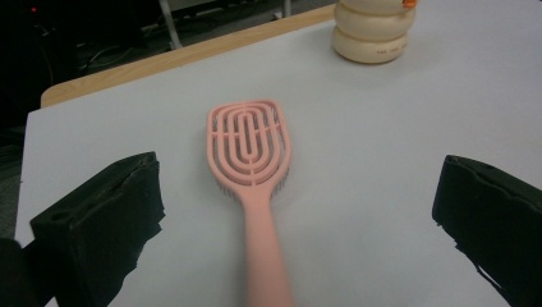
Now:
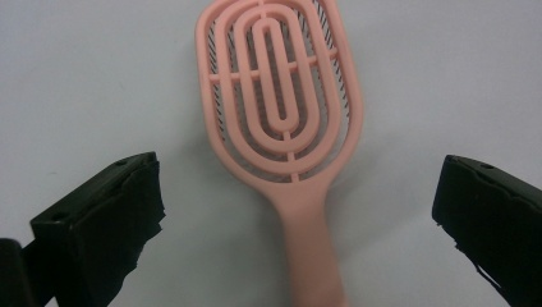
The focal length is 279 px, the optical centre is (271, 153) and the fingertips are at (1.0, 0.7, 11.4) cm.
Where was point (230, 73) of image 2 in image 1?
[223, 133]
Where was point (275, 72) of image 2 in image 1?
[247, 134]
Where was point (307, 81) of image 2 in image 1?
[263, 138]
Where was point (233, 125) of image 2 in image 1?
[221, 156]
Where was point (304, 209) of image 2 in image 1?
[258, 201]
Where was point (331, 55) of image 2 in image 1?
[276, 126]
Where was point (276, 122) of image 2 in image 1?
[245, 155]
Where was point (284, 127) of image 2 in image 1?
[249, 157]
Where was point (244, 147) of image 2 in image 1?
[227, 166]
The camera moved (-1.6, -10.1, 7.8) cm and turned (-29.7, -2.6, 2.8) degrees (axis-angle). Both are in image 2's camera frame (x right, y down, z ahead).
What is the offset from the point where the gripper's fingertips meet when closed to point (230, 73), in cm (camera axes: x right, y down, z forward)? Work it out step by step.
Match in image 1: (223, 133)
Lens distortion: small
With the camera's turn undone = (223, 133) rotated by (29.7, 2.6, -2.8) degrees = (223, -30)
Shift in y = -30 - 73 = -103 px
Pixels from centre = -30 - 153 = -183 px
Depth = (focal length · move down - pixels from centre · move ahead) / shift = (279 · (-10.1) - (-183) · 7.8) / (-103) = (-2817.9 - (-1427.4)) / (-103) = -1390.5 / (-103) = 13.5 cm
Right of the camera = (x - centre x) · depth / focal length = (230 - 271) · 13.5 / 279 = -2.0 cm
Down from the camera = (y - centre y) · depth / focal length = (73 - 153) · 13.5 / 279 = -3.9 cm
From the fingertips = (right, down, depth) - fingertips = (-2.0, -3.9, 13.5) - (1.0, 0.7, 11.4) = (-3.0, -4.6, 2.1) cm
Between the fingers? no
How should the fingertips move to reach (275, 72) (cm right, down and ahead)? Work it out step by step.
Match in image 1: (247, 134)
Lens distortion: small
With the camera's turn undone = (247, 134) rotated by (29.7, 2.6, -2.8) degrees = (251, -31)
Shift in y = -31 - 72 = -103 px
Pixels from centre = -31 - 153 = -184 px
Depth = (focal length · move down - pixels from centre · move ahead) / shift = (279 · (-10.1) - (-184) · 7.8) / (-103) = (-2817.9 - (-1435.2)) / (-103) = -1382.7 / (-103) = 13.4 cm
Right of the camera = (x - centre x) · depth / focal length = (275 - 271) · 13.4 / 279 = 0.2 cm
Down from the camera = (y - centre y) · depth / focal length = (72 - 153) · 13.4 / 279 = -3.9 cm
From the fingertips = (right, down, depth) - fingertips = (0.2, -3.9, 13.4) - (1.0, 0.7, 11.4) = (-0.8, -4.6, 2.0) cm
Between the fingers? no
